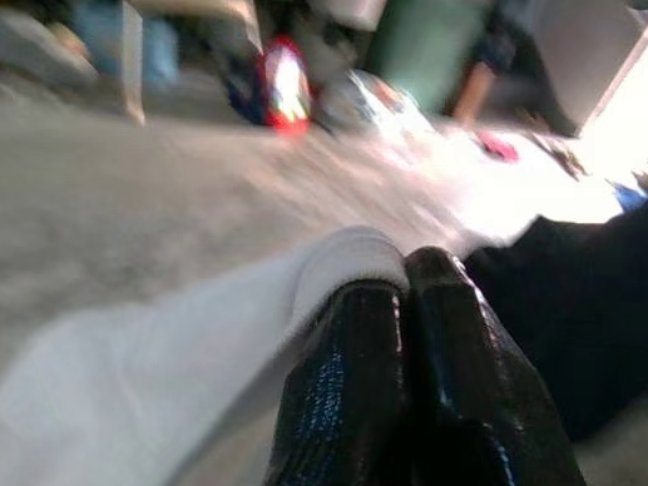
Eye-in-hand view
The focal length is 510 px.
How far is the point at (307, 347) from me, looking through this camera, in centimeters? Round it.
It's 7 cm away.
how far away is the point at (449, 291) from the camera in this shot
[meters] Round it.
0.07 m, roughly.
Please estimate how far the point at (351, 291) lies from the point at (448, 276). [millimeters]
About 15 mm apart.
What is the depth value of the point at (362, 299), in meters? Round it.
Around 0.07 m.
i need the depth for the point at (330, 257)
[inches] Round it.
I'd say 3 in.
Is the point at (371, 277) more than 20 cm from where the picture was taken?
no
